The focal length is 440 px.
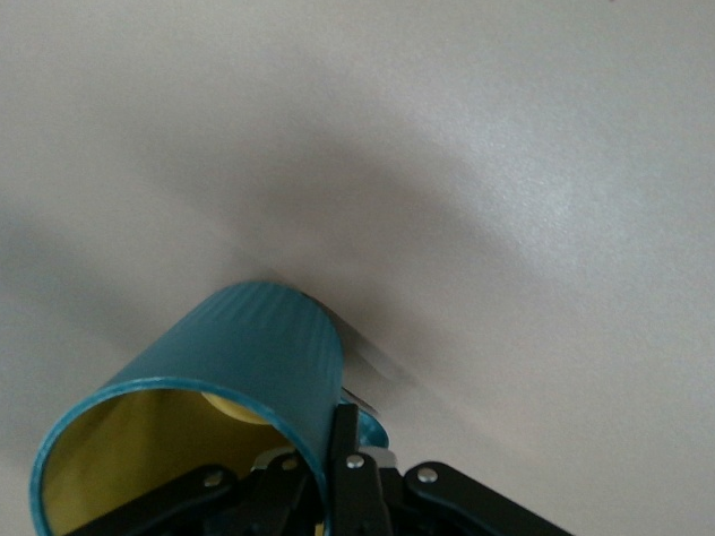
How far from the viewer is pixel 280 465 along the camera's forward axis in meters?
0.117

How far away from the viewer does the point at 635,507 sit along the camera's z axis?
0.673 feet

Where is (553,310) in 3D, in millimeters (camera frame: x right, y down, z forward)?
(85, 18, 189)

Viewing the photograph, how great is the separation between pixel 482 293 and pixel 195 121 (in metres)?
0.146

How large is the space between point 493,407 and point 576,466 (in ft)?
0.162

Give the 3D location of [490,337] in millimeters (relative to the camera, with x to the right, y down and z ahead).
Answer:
(60, 31, 195)

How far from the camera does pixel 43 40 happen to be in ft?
0.625

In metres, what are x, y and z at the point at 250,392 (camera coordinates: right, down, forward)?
(-0.028, 0.033, 0.115)

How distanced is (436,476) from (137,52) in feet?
0.655

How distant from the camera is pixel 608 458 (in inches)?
7.93

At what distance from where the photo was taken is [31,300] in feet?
0.723

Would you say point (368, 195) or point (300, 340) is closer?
point (300, 340)

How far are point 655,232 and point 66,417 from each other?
0.216 metres

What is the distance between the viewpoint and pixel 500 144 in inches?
6.96

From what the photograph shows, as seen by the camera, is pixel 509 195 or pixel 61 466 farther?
pixel 509 195

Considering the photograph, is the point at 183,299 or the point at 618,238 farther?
the point at 183,299

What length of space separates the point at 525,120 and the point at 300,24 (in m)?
0.099

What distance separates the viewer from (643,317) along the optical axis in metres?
0.185

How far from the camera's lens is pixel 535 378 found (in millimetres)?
197

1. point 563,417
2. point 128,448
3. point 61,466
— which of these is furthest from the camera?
point 563,417

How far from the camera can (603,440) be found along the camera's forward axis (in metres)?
0.200

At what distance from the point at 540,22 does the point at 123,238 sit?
20.1 cm

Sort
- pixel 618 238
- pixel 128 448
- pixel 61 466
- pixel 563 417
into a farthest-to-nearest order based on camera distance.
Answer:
pixel 563 417, pixel 618 238, pixel 128 448, pixel 61 466
